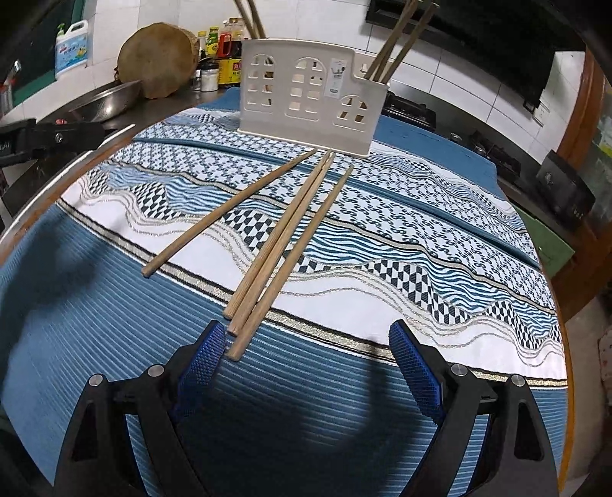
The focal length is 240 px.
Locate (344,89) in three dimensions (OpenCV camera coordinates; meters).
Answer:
(0.047, -0.200, 0.221)

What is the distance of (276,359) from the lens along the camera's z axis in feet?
0.396

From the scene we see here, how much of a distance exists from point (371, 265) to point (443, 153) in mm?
368

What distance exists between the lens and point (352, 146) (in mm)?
279

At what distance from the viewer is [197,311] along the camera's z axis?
131 mm

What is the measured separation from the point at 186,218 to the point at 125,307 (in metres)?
0.089

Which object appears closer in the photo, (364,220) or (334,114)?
(364,220)

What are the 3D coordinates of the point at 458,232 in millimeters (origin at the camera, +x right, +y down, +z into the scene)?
(169, -31, 219)

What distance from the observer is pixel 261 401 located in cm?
10.5

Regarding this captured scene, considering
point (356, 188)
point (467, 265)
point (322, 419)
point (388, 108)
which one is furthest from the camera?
point (388, 108)

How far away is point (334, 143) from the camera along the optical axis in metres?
0.280

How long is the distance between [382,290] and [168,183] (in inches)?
8.71

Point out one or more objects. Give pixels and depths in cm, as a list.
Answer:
- cream plastic holder (310, 92): 23.2 cm

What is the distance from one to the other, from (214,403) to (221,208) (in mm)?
145

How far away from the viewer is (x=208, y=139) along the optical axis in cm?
27.0

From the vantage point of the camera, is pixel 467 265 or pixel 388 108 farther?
pixel 388 108

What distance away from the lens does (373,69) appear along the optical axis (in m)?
0.192

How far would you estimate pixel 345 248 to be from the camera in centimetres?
17.8
